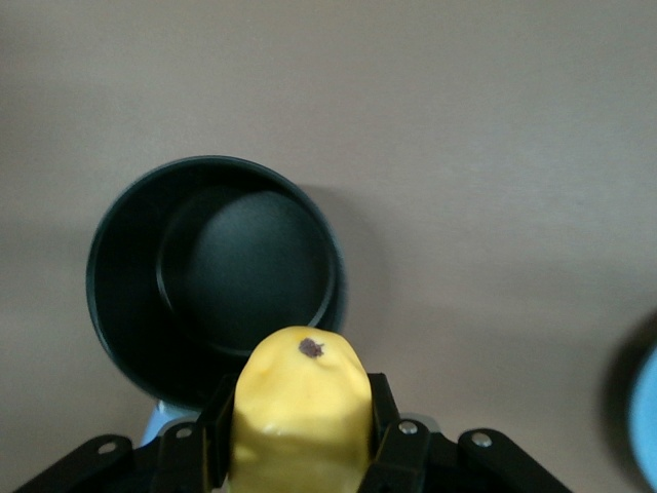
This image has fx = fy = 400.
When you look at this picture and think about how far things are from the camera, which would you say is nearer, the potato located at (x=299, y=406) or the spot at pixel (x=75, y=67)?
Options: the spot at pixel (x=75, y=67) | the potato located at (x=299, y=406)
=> the potato located at (x=299, y=406)
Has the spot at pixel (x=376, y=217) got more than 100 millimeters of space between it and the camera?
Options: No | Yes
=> Yes
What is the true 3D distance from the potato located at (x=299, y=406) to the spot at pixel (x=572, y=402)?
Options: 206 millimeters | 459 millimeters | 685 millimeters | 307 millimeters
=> 307 millimeters
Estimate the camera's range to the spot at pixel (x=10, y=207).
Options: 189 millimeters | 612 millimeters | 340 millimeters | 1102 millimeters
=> 340 millimeters
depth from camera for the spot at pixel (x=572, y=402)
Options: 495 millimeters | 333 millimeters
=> 333 millimeters
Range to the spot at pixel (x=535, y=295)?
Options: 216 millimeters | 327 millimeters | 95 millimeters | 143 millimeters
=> 327 millimeters
